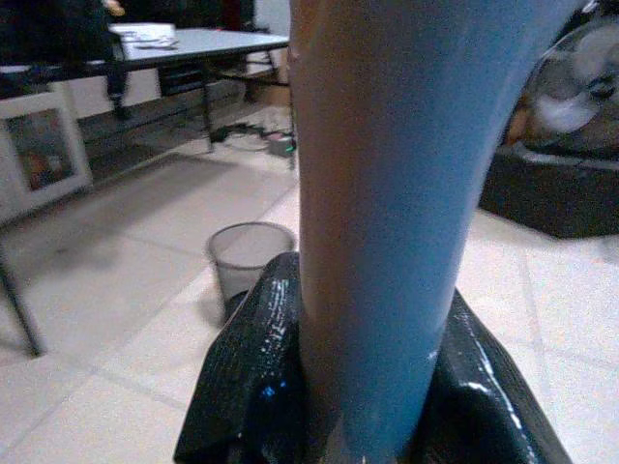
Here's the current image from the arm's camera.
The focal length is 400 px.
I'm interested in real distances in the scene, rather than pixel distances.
pixel [30, 376] → pixel [63, 373] length: 68mm
pixel [68, 362] to pixel [36, 355] straight line: 81mm
pixel [30, 376]/pixel [419, 390] farther from lens: pixel [30, 376]
viewer distance to pixel [77, 65]: 823mm
farther target (pixel [528, 67], pixel [36, 355]): pixel [36, 355]
